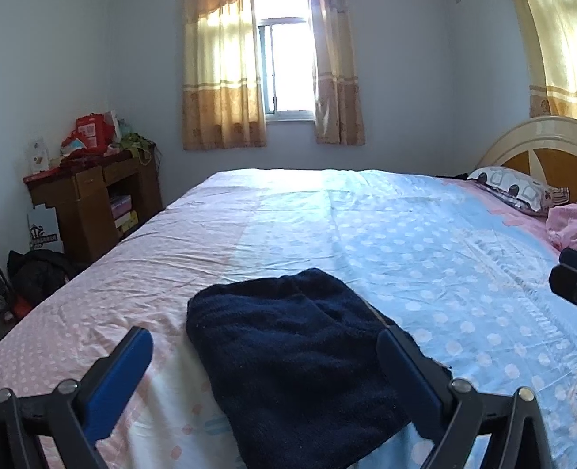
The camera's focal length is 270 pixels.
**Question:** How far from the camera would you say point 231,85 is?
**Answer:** 1971 millimetres.

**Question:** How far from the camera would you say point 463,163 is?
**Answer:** 1927 millimetres.

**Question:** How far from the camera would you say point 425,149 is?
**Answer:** 2093 millimetres.

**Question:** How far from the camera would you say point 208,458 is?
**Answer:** 199 millimetres.

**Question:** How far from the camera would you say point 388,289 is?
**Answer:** 494 millimetres.

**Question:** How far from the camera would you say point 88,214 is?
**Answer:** 1392 millimetres.

